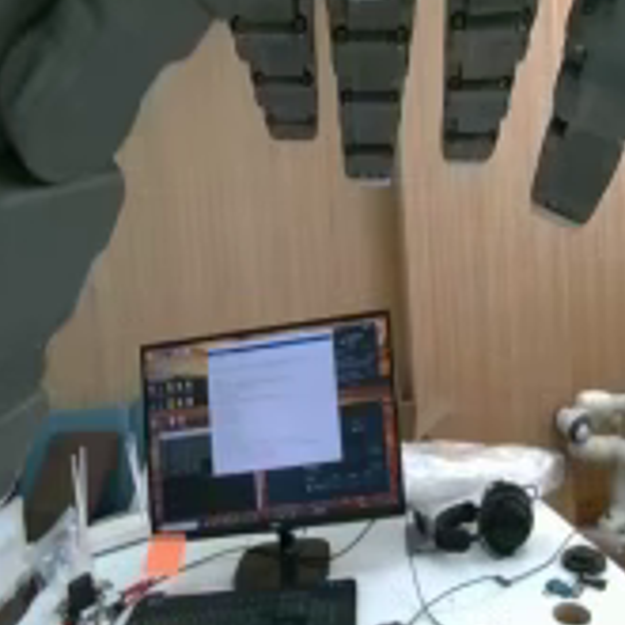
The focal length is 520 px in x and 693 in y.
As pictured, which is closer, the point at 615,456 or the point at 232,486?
the point at 232,486

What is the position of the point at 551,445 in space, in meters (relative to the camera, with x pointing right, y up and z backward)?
(1.234, -0.517, -2.603)

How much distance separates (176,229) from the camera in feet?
8.688

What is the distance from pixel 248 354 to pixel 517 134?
2011 mm

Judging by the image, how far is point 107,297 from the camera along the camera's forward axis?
8.659 ft

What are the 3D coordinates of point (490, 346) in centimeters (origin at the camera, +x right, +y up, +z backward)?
(89.1, -13.0, -255.8)

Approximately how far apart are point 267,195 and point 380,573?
1887 millimetres

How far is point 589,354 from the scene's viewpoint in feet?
8.652

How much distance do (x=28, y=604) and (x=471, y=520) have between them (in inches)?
41.22

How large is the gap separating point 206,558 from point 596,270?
2.323 metres

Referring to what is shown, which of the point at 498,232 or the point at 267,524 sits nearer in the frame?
the point at 267,524

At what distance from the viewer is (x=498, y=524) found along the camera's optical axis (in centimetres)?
99.9

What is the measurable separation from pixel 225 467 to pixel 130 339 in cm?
173.4

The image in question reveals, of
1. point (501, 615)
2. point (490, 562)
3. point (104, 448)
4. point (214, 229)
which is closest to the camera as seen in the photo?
point (501, 615)

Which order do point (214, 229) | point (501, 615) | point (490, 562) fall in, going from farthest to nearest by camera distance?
point (214, 229) > point (490, 562) > point (501, 615)

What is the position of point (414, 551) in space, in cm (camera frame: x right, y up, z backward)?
(21.6, -38.1, -107.2)

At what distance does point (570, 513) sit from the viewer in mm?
2624

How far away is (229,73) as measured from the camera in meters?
2.655

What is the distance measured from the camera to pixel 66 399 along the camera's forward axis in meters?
2.632

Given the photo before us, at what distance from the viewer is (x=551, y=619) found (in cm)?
81.3

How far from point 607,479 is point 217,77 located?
2.597m

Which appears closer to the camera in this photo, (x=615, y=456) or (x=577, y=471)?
(x=615, y=456)

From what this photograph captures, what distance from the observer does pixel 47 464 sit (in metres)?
2.300
